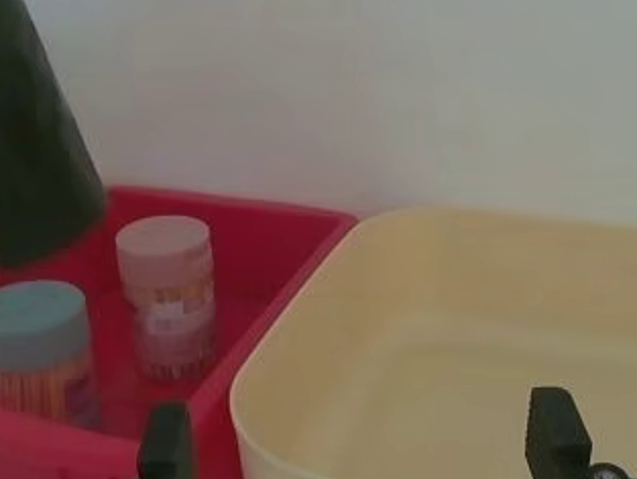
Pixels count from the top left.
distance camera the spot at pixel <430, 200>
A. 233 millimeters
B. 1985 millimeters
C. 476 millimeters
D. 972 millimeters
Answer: C
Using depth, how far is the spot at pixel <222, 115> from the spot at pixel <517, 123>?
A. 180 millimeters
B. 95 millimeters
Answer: A
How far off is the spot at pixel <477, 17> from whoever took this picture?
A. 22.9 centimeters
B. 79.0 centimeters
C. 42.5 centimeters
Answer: C
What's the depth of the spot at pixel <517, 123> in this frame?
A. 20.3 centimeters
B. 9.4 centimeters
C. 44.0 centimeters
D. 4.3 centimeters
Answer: C
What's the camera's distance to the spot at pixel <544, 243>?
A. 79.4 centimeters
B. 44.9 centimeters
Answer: B
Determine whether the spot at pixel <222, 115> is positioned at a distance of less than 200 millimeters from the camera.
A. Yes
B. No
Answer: B
